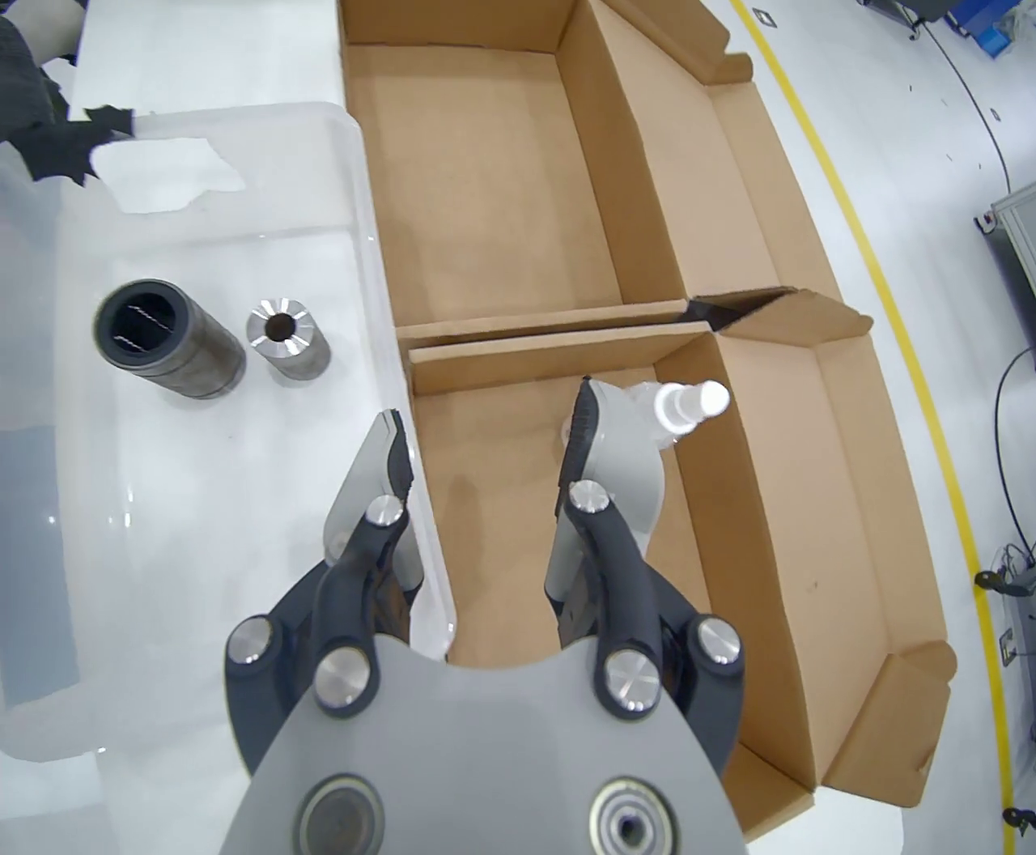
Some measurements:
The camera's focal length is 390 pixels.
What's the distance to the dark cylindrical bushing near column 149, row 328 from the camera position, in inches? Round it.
9 inches
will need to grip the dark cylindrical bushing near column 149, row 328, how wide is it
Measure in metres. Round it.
0.05 metres
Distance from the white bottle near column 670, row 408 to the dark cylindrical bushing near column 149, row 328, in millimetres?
299 millimetres
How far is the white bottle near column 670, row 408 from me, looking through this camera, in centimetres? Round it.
19 centimetres
